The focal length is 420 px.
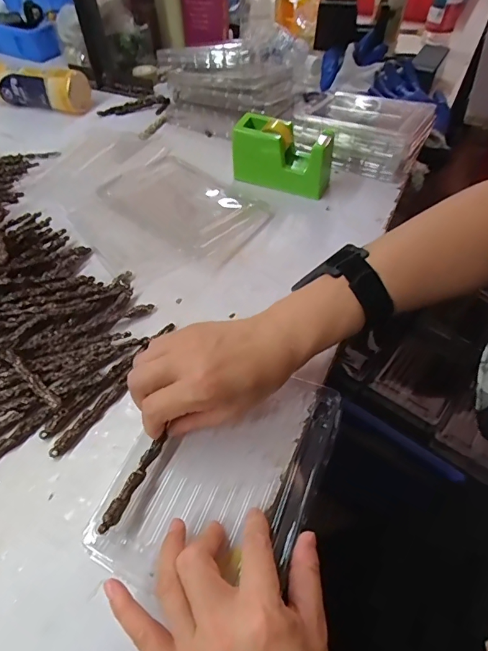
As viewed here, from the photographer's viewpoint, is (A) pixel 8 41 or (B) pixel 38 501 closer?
(B) pixel 38 501

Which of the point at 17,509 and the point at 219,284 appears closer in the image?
the point at 17,509

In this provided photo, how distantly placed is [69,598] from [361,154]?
0.594 m

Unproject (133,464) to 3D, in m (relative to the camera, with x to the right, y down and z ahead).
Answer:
(-0.085, 0.106, 0.322)

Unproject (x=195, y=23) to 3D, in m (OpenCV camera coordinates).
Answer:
(-0.096, -0.596, 0.831)

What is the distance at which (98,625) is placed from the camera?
0.273 metres

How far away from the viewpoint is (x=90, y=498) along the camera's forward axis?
32.7 centimetres

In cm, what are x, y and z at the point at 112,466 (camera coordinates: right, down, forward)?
(-10.7, 11.4, 34.2)

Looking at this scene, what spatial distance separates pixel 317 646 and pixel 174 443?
6.60 inches

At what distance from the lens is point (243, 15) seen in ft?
3.167

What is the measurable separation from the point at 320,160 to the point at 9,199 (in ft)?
1.378

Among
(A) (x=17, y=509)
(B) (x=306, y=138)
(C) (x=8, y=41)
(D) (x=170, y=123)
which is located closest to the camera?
(A) (x=17, y=509)

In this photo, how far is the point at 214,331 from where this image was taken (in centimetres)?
32.4

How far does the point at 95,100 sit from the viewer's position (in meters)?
0.780

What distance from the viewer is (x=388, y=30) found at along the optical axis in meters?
0.823

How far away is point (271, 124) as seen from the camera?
21.80 inches

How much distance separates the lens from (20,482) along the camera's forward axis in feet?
1.098

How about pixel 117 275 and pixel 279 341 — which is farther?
pixel 117 275

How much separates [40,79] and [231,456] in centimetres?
71.2

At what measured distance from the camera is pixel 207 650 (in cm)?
23.1

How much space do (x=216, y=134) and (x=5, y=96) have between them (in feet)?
1.267

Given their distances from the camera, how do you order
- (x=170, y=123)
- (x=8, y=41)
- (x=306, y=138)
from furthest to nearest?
1. (x=8, y=41)
2. (x=170, y=123)
3. (x=306, y=138)

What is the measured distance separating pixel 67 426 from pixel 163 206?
293 millimetres
